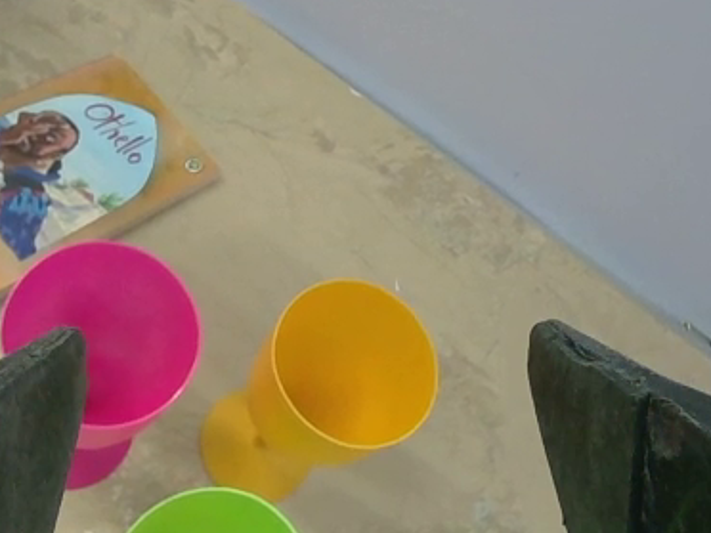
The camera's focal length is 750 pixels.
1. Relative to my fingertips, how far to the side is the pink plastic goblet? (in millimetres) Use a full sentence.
Taken left-right from the claw, the pink plastic goblet is located 92 mm left.
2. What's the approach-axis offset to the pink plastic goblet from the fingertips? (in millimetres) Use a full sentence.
The remaining forward travel before the fingers are even with the pink plastic goblet is 129 mm.
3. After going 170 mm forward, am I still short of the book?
Yep
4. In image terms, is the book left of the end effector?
Yep
